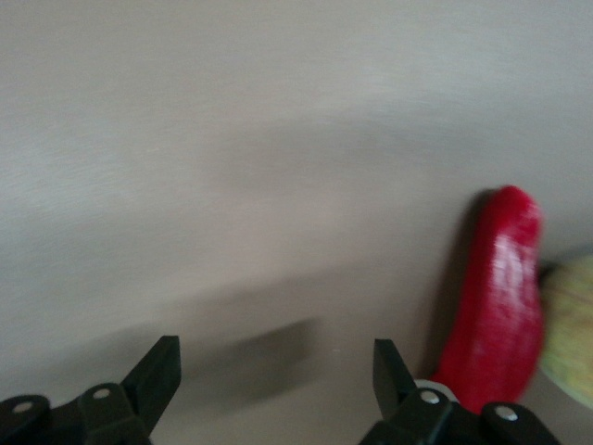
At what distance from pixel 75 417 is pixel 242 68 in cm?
14.7

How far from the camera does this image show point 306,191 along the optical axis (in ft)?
0.588

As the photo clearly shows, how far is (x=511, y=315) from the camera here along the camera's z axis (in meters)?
0.175

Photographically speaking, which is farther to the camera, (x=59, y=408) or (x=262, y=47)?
(x=262, y=47)

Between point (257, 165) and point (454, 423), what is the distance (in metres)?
0.129

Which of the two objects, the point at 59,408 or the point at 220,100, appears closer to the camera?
the point at 59,408

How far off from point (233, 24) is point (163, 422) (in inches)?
7.87

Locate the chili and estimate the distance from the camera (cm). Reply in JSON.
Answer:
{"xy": [495, 297], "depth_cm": 17.5}

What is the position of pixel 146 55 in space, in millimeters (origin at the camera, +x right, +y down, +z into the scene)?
(-67, -75, 157)

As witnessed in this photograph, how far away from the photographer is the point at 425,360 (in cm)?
20.8

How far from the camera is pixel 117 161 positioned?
0.162 metres

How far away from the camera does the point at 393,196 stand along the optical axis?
0.615ft

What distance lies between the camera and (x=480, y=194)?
19.6 centimetres

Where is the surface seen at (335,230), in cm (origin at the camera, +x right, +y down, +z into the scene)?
(1.9, 0.2, 18.5)

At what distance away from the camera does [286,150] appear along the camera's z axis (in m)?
0.174

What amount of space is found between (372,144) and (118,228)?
0.425 feet

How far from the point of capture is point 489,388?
0.177 metres

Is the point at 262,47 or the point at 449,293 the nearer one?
the point at 262,47
